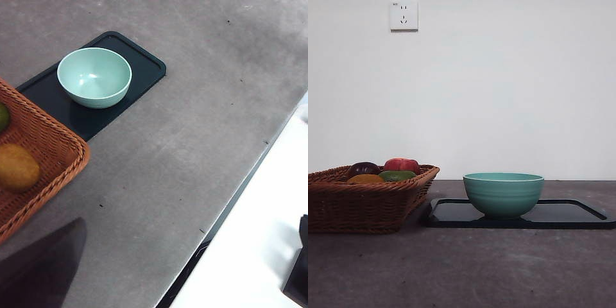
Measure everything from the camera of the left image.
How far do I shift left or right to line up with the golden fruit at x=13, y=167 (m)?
left: 0.244 metres

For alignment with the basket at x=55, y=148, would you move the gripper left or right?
left

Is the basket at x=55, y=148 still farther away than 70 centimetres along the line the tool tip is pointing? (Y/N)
N

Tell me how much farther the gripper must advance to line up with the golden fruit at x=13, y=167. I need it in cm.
approximately 25.7 centimetres

